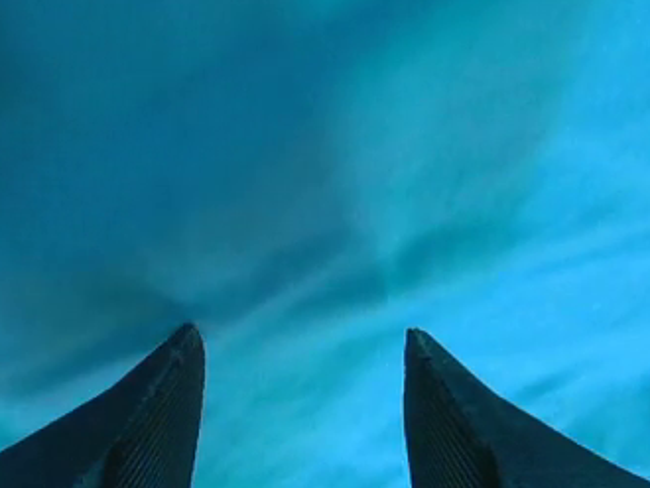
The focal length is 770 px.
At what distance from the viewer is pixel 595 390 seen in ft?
0.726

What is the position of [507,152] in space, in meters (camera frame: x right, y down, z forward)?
(0.033, -0.017, 0.142)

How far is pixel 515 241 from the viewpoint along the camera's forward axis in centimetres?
16.2

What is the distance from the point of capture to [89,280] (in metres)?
0.138

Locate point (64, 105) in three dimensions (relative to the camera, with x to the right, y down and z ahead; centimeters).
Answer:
(-3.8, -2.0, 11.2)

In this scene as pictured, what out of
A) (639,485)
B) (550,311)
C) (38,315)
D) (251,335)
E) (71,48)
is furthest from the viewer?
(550,311)

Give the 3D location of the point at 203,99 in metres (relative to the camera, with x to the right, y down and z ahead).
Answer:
(-0.019, -0.022, 0.117)

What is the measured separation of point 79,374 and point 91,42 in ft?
0.253

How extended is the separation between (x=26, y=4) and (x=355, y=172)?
0.198 feet

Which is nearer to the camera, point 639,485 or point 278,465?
point 639,485

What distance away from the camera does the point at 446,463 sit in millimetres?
106

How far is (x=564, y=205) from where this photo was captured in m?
0.158

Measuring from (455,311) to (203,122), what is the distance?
3.20 inches

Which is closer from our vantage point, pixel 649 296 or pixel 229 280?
pixel 229 280

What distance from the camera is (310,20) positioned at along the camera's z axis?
0.369 feet

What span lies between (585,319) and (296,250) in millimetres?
86

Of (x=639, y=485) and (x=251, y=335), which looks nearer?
(x=639, y=485)

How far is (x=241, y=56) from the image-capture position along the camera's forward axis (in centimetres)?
11.4

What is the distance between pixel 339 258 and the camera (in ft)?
0.498

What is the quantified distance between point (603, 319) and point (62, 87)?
0.471 ft

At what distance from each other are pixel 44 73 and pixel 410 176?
65mm

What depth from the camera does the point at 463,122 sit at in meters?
0.134

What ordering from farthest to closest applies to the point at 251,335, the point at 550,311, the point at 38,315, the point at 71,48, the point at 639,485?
the point at 550,311 → the point at 251,335 → the point at 38,315 → the point at 71,48 → the point at 639,485
